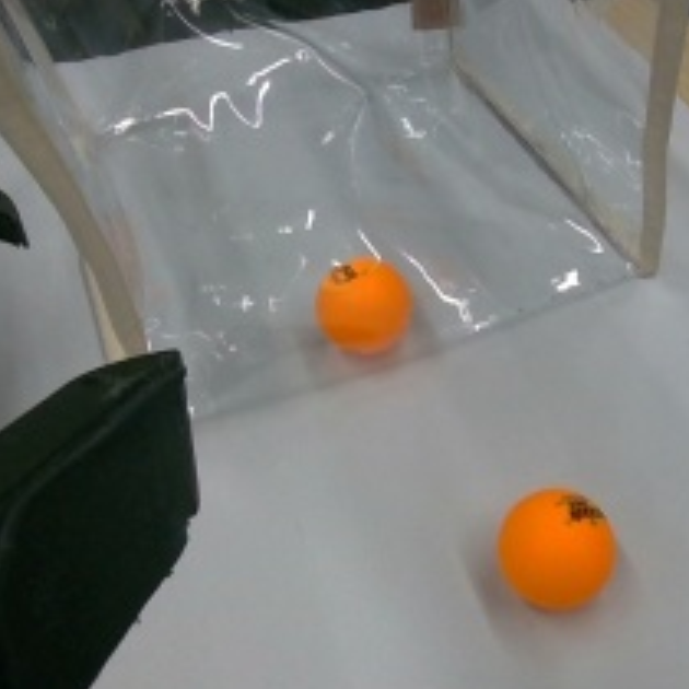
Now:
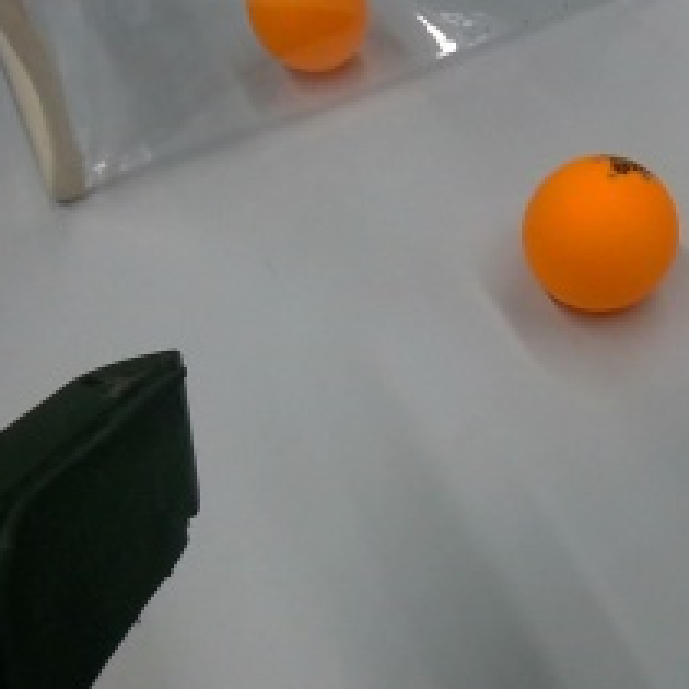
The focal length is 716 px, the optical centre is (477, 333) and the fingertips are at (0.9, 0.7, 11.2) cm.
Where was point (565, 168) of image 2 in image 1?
[536, 497]
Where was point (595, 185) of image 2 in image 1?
[557, 527]
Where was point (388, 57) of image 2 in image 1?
[416, 334]
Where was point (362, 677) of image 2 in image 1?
out of view
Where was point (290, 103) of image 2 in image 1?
[336, 370]
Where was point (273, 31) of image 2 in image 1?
[335, 327]
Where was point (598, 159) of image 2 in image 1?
[560, 500]
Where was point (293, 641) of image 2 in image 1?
out of view
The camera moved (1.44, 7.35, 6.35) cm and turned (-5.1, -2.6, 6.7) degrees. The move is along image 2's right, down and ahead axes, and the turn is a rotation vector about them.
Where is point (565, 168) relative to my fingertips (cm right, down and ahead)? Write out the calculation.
In image 1: (536, 497)
Lens distortion: small
With the camera's turn undone = (536, 497) rotated by (5.1, 2.6, -6.7) degrees = (582, 422)
Shift in y = 422 - 168 = 254 px
Pixels from centre = 422 - 333 = 89 px
Depth = (focal length * move down - pixels from centre * move ahead) / shift = (716 * 7.35 - 89 * 6.35) / 254 = (5262.6 - 565.15) / 254 = 4697.45 / 254 = 18.5 cm
Right of the camera = (x - centre x) * depth / focal length = (565 - 477) * 18.5 / 716 = 2.3 cm
Down from the camera = (y - centre y) * depth / focal length = (168 - 333) * 18.5 / 716 = -4.3 cm
Offset = (right, down, depth) - fingertips = (2.3, -4.3, 18.5) - (0.9, 0.7, 11.2) = (1.4, -5.0, 7.3) cm
Would closing now pinch that exact spot? no
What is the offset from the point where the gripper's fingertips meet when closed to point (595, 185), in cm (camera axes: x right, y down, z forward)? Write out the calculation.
In image 1: (557, 527)
Lens distortion: small
With the camera's turn undone = (557, 527) rotated by (5.1, 2.6, -6.7) degrees = (606, 449)
Shift in y = 449 - 185 = 264 px
Pixels from centre = 449 - 333 = 116 px
Depth = (focal length * move down - pixels from centre * move ahead) / shift = (716 * 7.35 - 116 * 6.35) / 264 = (5262.6 - 736.6) / 264 = 4526 / 264 = 17.1 cm
Right of the camera = (x - centre x) * depth / focal length = (595 - 477) * 17.1 / 716 = 2.8 cm
Down from the camera = (y - centre y) * depth / focal length = (185 - 333) * 17.1 / 716 = -3.5 cm
Offset = (right, down, depth) - fingertips = (2.8, -3.5, 17.1) - (0.9, 0.7, 11.2) = (1.9, -4.2, 5.9) cm
Would closing now pinch that exact spot? no
